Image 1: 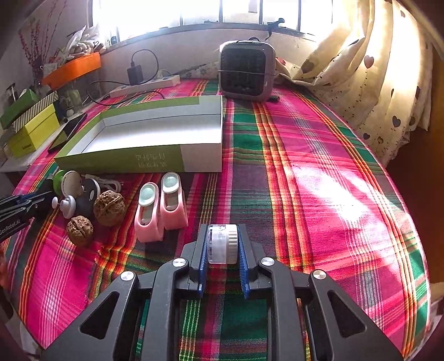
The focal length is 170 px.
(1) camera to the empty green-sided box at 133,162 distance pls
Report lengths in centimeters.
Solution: 16.3 centimeters
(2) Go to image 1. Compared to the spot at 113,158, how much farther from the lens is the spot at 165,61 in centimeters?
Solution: 32.7 centimeters
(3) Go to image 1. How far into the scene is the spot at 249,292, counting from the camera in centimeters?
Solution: 6.2 centimeters
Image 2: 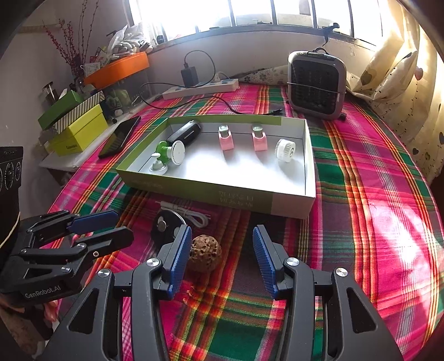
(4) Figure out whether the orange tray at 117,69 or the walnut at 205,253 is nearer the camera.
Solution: The walnut
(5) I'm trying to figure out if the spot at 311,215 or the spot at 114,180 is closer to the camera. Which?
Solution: The spot at 311,215
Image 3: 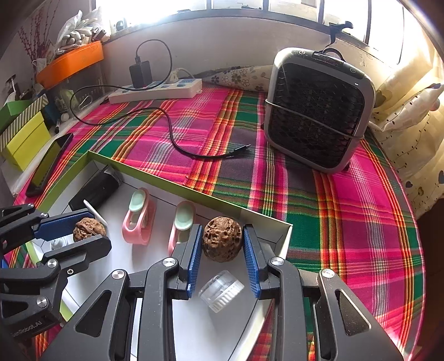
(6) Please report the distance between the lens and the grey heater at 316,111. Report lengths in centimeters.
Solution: 14.0 centimeters
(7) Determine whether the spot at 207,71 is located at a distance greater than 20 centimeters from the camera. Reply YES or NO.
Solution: YES
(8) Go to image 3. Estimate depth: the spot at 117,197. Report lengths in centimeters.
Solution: 16.2 centimeters
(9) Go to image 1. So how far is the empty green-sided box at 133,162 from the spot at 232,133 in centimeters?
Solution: 13.4 centimeters
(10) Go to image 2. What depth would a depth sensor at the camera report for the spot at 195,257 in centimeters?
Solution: 12.3 centimeters
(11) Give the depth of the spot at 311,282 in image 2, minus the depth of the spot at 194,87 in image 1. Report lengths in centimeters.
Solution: -35.7 centimeters
